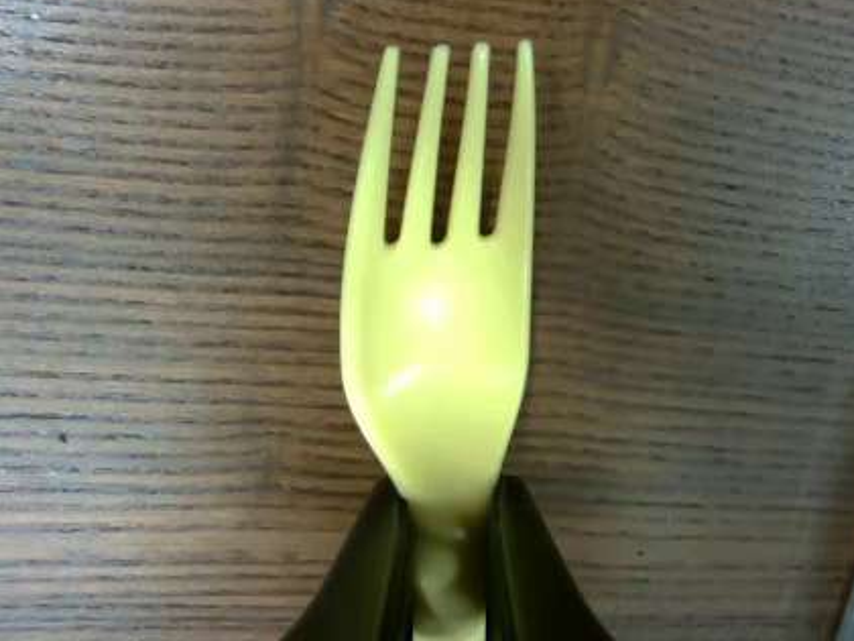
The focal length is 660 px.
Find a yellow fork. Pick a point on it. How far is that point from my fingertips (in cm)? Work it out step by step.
Where the fingertips would meet: at (448, 510), depth ≈ 9.5 cm
Yellow fork: at (434, 296), depth ≈ 8.4 cm
Forward = object depth − fingertip depth = 8.4 − 9.5 = -1.1 cm
Right of the fingertips ≈ -0.2 cm
Down from the fingertips ≈ -3.1 cm
Distance = √(forward² + right² + down²) = √((-1.1)² + (-0.2)² + (-3.1)²) = 3.3 cm
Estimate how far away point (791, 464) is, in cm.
10.7
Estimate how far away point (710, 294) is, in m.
0.10
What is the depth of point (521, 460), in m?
0.10
